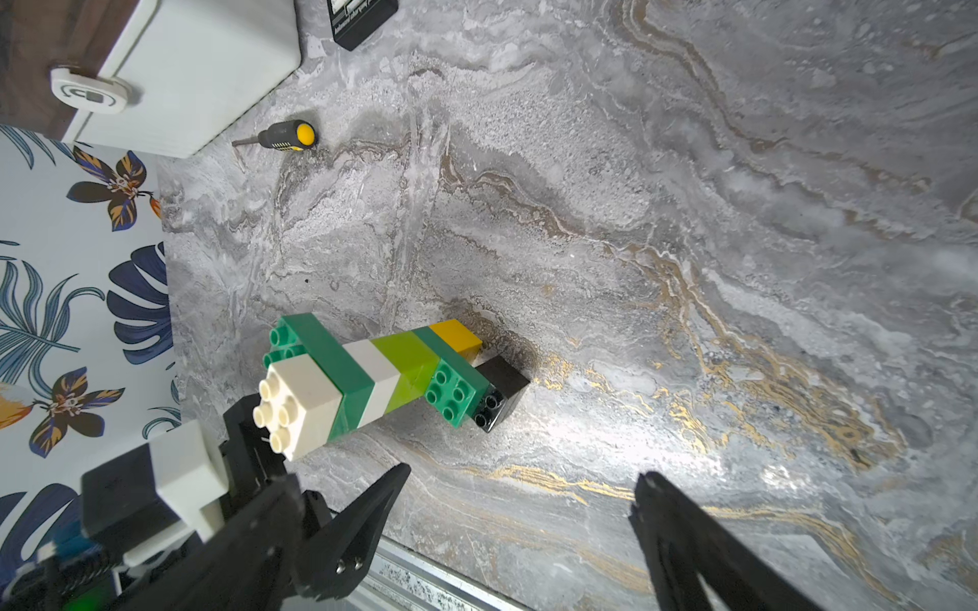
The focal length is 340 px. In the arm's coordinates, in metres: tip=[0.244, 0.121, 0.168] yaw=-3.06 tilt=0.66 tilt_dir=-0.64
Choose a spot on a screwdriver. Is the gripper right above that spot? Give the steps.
Screwdriver: pixel (290, 134)
Where the gripper would land: (593, 369)
Gap right in the picture ≈ -0.292 m
Gap up in the picture ≈ 0.191 m
Picture right, in the arm's axes = (cos(yaw), sin(yaw)) = (cos(-3.06), sin(-3.06)) = (-0.997, -0.082)
Picture up, in the arm's axes = (-sin(yaw), cos(yaw)) = (0.082, -0.997)
Move = gap right * picture right + gap up * picture up = -0.292 * (-0.997, -0.082) + 0.191 * (0.082, -0.997) = (0.307, -0.166) m
Goal = tip + move = (0.244, 0.121) + (0.307, -0.166) = (0.551, -0.045) m
Distance to move = sqrt(0.307^2 + (-0.166)^2) = 0.349 m
Lined up (within 0.02 m)? 0.349 >= 0.02, so no
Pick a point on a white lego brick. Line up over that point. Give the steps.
White lego brick: pixel (364, 353)
Where the gripper would land: (593, 369)
Gap right in the picture ≈ -0.109 m
Gap up in the picture ≈ 0.016 m
Picture right, in the arm's axes = (cos(yaw), sin(yaw)) = (cos(-3.06), sin(-3.06)) = (-0.997, -0.082)
Picture up, in the arm's axes = (-sin(yaw), cos(yaw)) = (0.082, -0.997)
Move = gap right * picture right + gap up * picture up = -0.109 * (-0.997, -0.082) + 0.016 * (0.082, -0.997) = (0.110, -0.007) m
Goal = tip + move = (0.244, 0.121) + (0.110, -0.007) = (0.354, 0.114) m
Distance to move = sqrt(0.110^2 + (-0.007)^2) = 0.110 m
Lined up to begin with (within 0.02 m)? 0.110 >= 0.02, so no
